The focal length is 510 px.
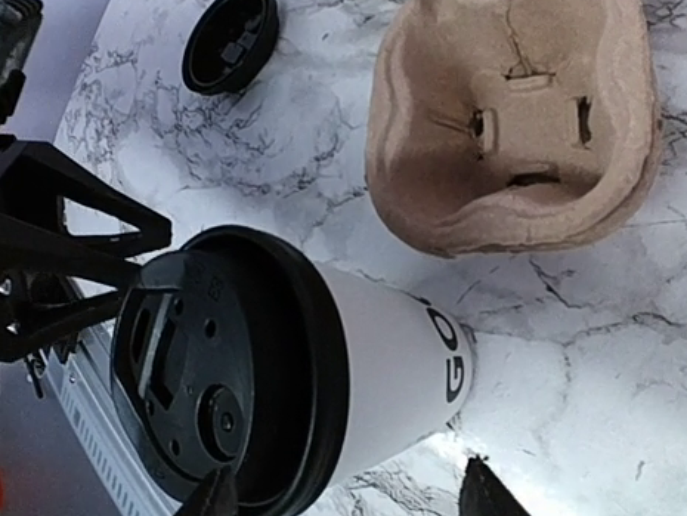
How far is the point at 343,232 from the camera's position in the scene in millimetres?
261

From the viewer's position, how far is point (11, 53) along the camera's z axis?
137 millimetres

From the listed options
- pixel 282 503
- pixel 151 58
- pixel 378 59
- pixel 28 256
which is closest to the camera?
pixel 282 503

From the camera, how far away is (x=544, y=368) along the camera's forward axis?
0.188m

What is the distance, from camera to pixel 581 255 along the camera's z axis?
185 millimetres

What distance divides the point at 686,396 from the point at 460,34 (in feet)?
0.540

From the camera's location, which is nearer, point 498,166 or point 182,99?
point 498,166

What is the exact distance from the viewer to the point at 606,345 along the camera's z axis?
0.572 ft

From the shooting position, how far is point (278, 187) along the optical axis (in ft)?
0.973

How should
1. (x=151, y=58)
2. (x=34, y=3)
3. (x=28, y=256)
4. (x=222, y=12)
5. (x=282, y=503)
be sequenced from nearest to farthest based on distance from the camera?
(x=282, y=503), (x=34, y=3), (x=28, y=256), (x=222, y=12), (x=151, y=58)

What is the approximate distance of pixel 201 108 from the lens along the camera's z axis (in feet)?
1.199

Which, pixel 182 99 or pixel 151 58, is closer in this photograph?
pixel 182 99

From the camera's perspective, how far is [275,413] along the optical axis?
11.2 cm

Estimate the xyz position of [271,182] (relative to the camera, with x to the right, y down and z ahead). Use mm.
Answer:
(-43, -45, 302)

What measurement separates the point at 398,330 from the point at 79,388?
0.419 m

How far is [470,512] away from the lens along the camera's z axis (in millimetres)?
87

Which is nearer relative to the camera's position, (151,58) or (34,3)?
(34,3)

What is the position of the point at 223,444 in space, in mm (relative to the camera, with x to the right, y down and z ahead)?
(-30, 46, 119)

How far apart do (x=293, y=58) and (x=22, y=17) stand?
0.195 metres

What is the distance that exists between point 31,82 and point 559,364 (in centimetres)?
68.9

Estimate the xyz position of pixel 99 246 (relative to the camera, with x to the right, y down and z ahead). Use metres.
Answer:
(-0.119, -0.005, 0.230)

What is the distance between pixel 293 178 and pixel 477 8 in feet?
0.498
